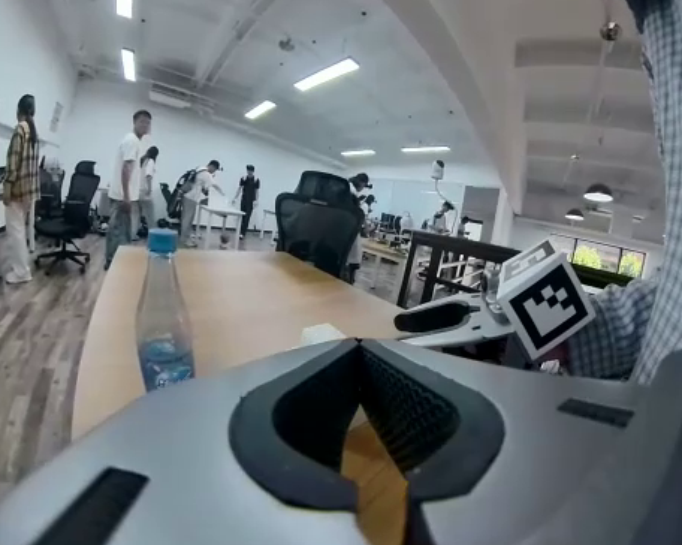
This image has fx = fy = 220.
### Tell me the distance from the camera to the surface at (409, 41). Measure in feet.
around 6.4ft

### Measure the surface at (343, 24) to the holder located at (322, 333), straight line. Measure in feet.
around 12.0ft

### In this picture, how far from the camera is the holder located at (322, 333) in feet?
around 1.1ft

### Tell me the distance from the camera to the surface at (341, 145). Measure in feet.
around 19.1ft

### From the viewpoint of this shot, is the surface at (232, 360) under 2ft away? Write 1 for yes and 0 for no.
1

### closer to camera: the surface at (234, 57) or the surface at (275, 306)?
the surface at (275, 306)

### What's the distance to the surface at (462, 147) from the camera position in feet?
around 14.3ft

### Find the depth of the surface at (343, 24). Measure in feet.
around 6.2ft

